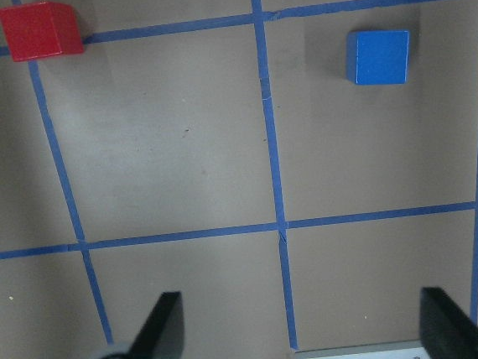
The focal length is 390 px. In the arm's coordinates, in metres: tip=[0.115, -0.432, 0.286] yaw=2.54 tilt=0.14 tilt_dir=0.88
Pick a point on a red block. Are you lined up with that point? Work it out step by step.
Red block: pixel (39, 29)
Spot straight below the gripper: (284, 149)
Gap right in the image ≈ -0.228 m
Gap up in the image ≈ 0.131 m
Image right, in the arm's axes = (cos(yaw), sin(yaw)) = (cos(2.54), sin(2.54)) = (-0.824, 0.566)
Image up, in the arm's axes = (-sin(yaw), cos(yaw)) = (-0.566, -0.824)
Move = gap right × image right + gap up × image up = -0.228 × (-0.824, 0.566) + 0.131 × (-0.566, -0.824) = (0.114, -0.237) m
Target = tip + move = (0.115, -0.432) + (0.114, -0.237) = (0.229, -0.669) m
Distance to move = √(0.114² + (-0.237)²) = 0.263 m
Lined up (within 0.02 m)? 0.263 ≥ 0.02, so no
